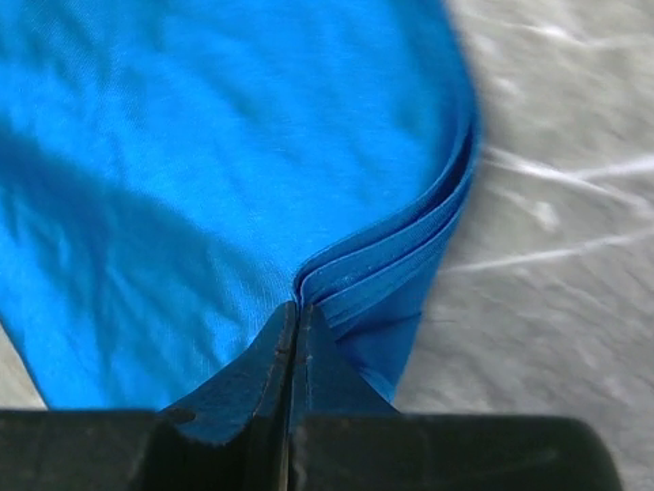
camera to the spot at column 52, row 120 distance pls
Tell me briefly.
The camera sees the spot at column 52, row 120 at a depth of 21.1 centimetres.
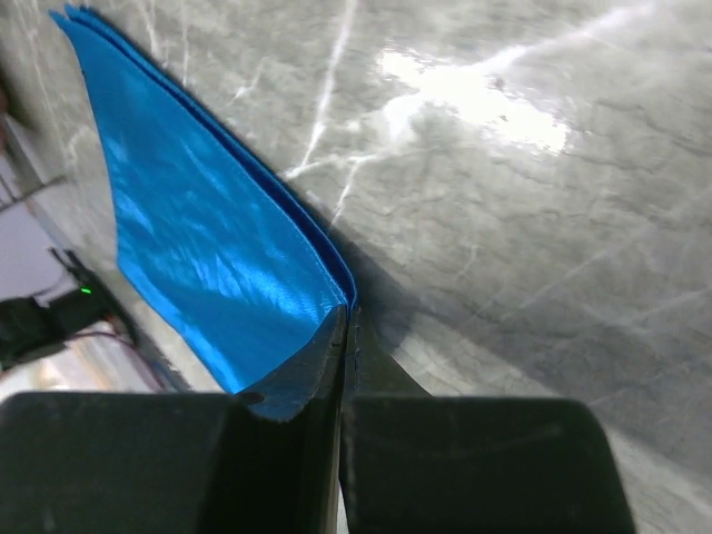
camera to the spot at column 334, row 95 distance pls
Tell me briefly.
The camera sees the spot at column 334, row 95 at a depth of 13.4 centimetres.
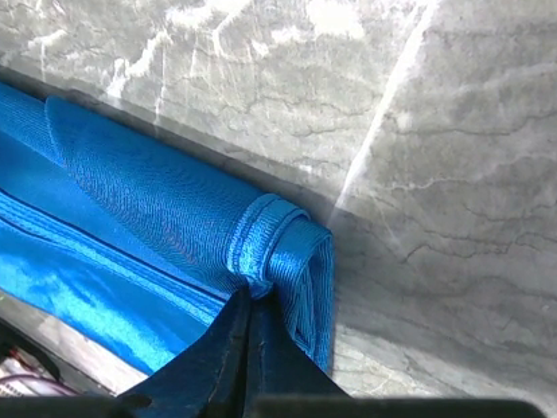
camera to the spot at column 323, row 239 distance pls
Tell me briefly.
The camera sees the spot at column 323, row 239 at a depth of 10.7 centimetres.
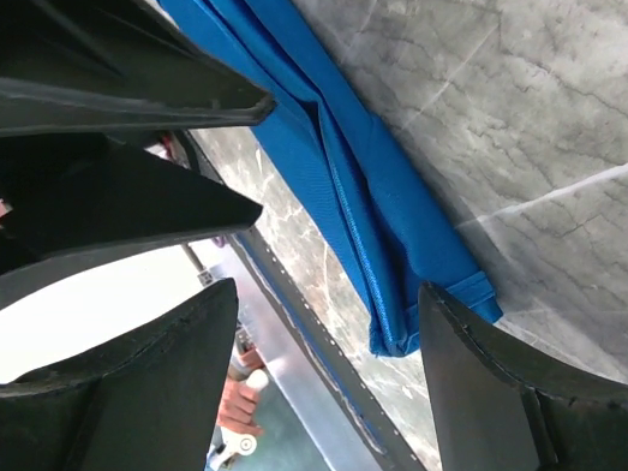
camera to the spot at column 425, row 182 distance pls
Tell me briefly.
The camera sees the spot at column 425, row 182 at a depth of 16.4 centimetres.
